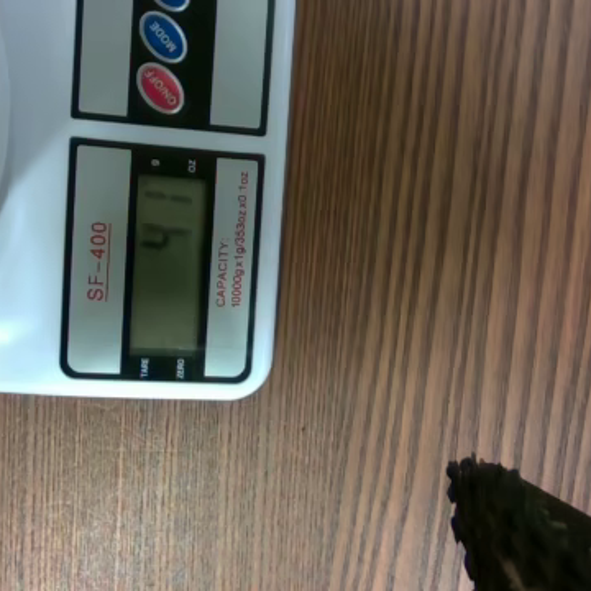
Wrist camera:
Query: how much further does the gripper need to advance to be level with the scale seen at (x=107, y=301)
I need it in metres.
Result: 0.066
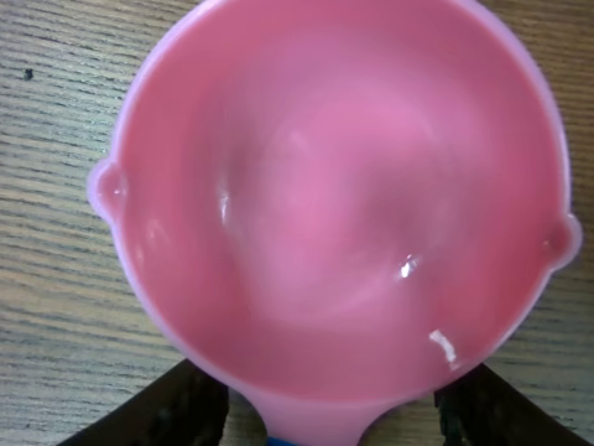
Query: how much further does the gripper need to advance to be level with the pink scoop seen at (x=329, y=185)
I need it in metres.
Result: 0.015
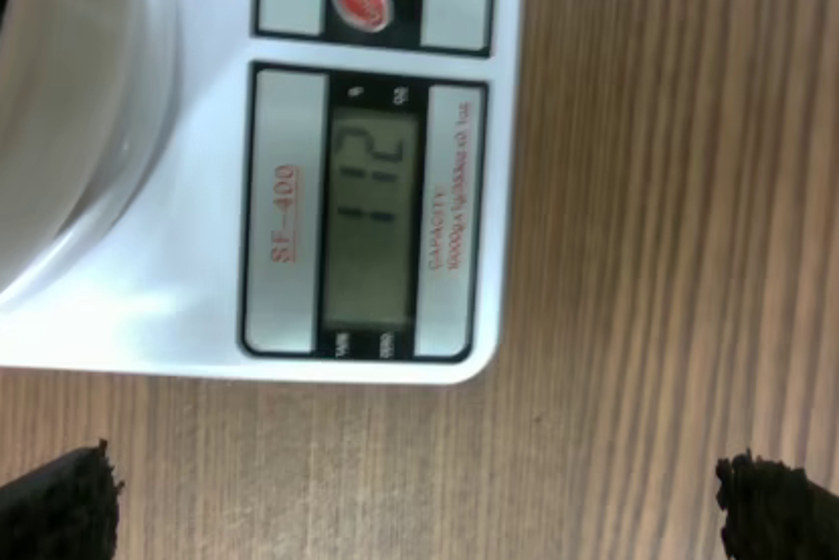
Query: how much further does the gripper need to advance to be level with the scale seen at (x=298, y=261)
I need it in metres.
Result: 0.066
